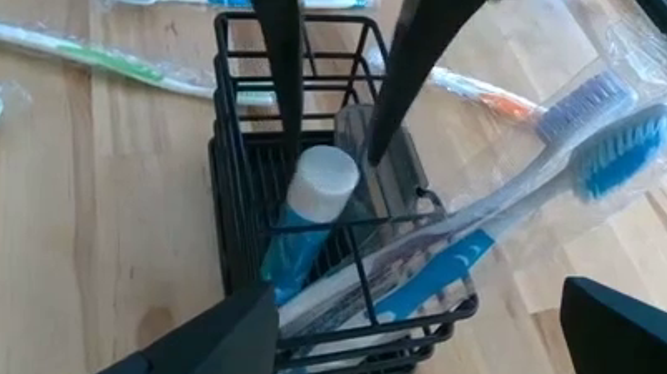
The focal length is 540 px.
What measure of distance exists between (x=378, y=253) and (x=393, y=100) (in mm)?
55

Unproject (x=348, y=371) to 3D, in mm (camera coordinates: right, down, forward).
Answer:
(6, 72, 209)

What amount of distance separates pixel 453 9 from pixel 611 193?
0.242ft

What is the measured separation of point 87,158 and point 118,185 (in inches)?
0.95

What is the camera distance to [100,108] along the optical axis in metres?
0.324

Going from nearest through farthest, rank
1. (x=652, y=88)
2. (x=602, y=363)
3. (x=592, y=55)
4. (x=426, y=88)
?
(x=602, y=363) → (x=652, y=88) → (x=426, y=88) → (x=592, y=55)

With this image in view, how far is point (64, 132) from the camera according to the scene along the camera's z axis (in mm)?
310

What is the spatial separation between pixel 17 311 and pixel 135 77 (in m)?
0.151

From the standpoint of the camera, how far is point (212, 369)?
7.4 centimetres

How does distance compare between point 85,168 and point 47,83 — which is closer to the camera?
point 85,168

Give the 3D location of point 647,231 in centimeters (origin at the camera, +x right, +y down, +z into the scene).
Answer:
(21.6, 3.1, 35.1)

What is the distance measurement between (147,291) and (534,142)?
194 millimetres

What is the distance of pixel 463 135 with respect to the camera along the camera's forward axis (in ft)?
1.210

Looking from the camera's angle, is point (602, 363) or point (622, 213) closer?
point (602, 363)

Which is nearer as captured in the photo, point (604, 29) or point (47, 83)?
point (47, 83)

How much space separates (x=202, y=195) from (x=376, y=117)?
147mm

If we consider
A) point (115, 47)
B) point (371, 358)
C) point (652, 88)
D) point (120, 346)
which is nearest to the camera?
point (652, 88)

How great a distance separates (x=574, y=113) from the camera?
0.538 ft

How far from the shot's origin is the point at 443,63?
40.6cm

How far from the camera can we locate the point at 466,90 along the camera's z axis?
388 millimetres

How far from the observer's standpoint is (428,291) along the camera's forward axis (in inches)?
7.28

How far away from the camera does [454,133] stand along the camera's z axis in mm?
368

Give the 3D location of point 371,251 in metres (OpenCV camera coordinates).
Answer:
(0.015, 0.024, 0.200)
